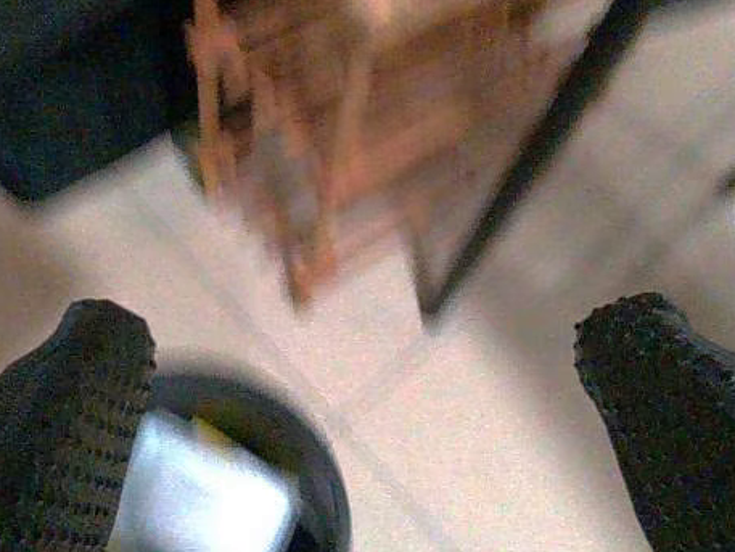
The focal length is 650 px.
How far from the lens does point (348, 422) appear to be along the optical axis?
0.745 meters

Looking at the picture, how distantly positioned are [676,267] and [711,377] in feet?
3.041

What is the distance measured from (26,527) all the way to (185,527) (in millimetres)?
471

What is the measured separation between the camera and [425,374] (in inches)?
31.22

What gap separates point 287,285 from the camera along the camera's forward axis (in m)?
0.810

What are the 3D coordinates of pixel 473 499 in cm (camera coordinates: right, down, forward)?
(11.8, 24.9, 73.4)

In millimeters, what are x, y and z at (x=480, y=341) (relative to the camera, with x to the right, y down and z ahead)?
(140, 82, 826)

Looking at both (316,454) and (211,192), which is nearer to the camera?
(316,454)

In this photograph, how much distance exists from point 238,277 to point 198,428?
0.287m

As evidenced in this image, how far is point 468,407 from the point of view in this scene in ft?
2.563

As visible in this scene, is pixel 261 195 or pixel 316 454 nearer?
pixel 316 454

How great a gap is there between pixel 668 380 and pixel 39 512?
0.243 ft

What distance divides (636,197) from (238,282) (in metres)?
0.587

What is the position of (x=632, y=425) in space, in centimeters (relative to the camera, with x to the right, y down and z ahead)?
(3.6, 2.0, 9.1)

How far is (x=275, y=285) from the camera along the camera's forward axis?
81.2 cm

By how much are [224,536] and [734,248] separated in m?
0.815

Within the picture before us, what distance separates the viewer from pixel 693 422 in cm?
7.8

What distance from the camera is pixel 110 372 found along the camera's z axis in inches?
3.32

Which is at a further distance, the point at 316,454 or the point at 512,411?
the point at 512,411

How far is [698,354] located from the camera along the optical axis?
0.080 metres

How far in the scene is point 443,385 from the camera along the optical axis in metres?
0.790
